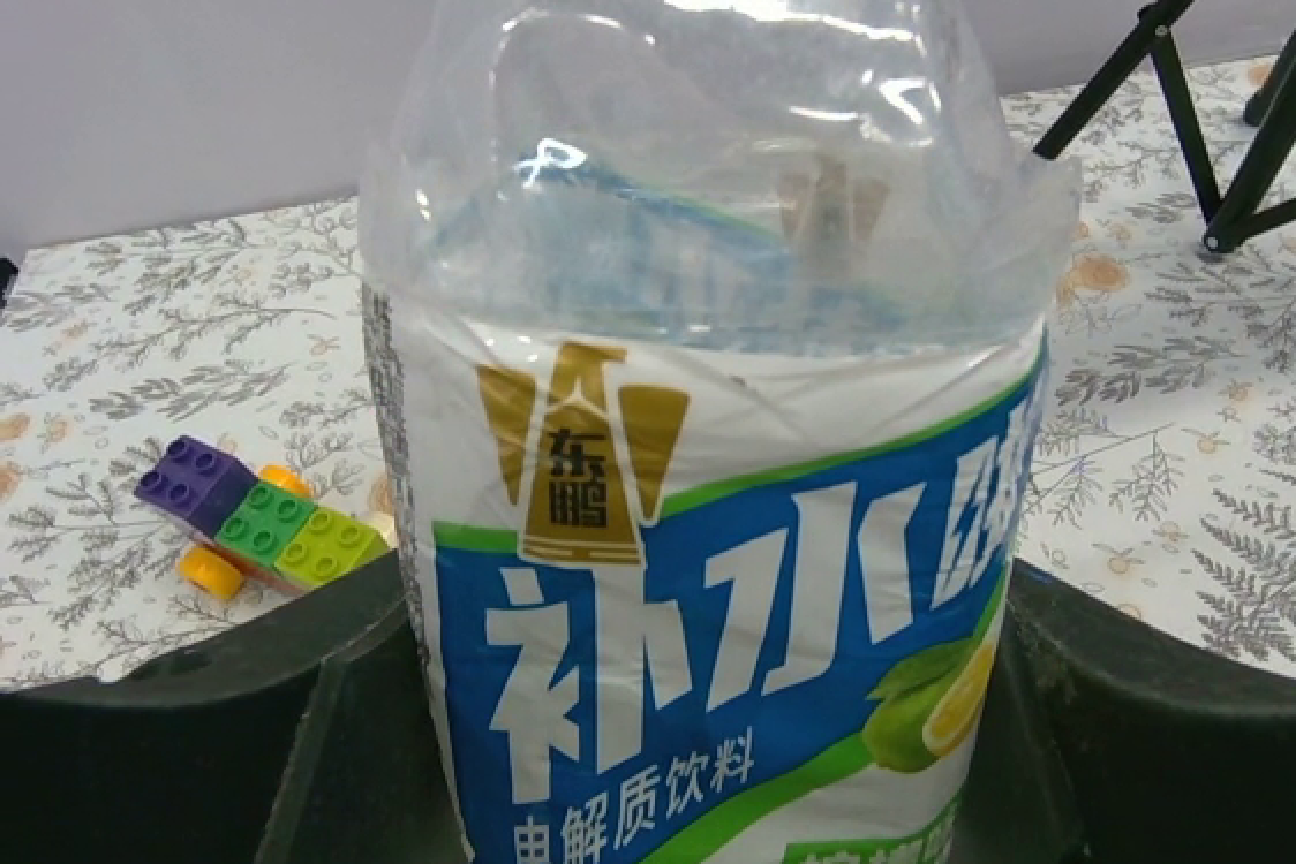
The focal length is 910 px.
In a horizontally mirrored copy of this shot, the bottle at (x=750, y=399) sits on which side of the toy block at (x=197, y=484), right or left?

left

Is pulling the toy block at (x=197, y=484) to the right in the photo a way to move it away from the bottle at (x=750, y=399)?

no

